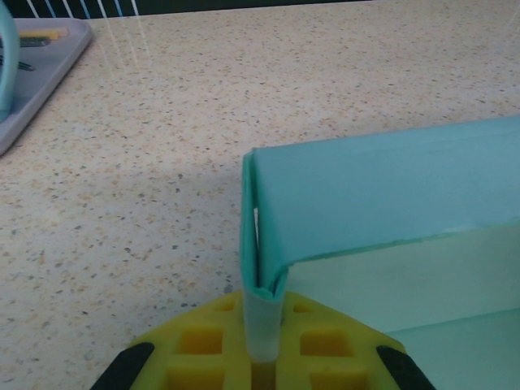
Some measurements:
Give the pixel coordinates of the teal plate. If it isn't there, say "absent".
absent

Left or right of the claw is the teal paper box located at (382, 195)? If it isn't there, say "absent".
right

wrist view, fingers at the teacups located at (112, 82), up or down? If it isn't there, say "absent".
absent

